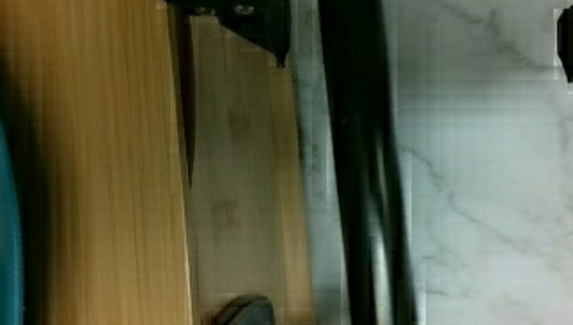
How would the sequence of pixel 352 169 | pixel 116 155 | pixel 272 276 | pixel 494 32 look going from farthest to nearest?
pixel 494 32
pixel 272 276
pixel 352 169
pixel 116 155

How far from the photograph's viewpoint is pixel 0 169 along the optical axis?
13.4 centimetres

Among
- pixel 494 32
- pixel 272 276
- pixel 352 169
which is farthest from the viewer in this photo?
pixel 494 32

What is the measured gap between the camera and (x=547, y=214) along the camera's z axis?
0.779 feet

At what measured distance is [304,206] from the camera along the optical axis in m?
0.27

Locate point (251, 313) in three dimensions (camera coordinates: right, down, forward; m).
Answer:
(-0.012, 0.050, 0.183)

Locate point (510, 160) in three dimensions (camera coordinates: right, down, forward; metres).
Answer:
(0.101, -0.001, 0.244)

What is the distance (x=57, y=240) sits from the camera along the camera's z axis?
153mm

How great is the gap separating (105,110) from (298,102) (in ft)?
0.44

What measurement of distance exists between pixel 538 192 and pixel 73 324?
0.19m

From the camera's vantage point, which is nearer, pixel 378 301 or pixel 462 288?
pixel 378 301

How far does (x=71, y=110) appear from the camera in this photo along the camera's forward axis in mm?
155

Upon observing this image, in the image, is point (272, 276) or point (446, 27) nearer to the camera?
point (272, 276)

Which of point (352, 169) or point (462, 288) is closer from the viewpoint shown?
point (352, 169)

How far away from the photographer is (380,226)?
17.0 cm

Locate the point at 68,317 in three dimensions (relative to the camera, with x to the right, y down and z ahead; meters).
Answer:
(-0.059, 0.042, 0.150)

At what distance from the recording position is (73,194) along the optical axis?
15.3 centimetres

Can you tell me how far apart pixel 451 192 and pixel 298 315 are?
0.09 m

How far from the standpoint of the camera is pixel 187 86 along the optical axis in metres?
0.16

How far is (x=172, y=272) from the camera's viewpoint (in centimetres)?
14.4

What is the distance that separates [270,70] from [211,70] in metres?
0.06

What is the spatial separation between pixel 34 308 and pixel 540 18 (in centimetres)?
23.0
